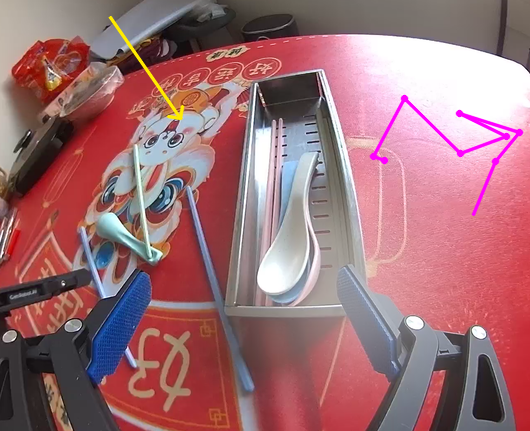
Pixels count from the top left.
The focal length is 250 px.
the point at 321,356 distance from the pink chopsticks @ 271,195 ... 15.3 centimetres.
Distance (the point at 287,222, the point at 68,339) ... 17.6 centimetres.
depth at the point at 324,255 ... 20.8 centimetres.
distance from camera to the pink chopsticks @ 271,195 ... 24.6 centimetres.
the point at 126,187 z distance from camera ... 32.2 centimetres.
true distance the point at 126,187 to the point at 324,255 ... 28.1 centimetres.
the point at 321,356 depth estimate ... 16.9 centimetres.
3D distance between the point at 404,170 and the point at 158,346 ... 29.1 centimetres.
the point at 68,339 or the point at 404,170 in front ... The point at 68,339.
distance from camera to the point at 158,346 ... 20.0 centimetres.
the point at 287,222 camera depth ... 20.9 centimetres.
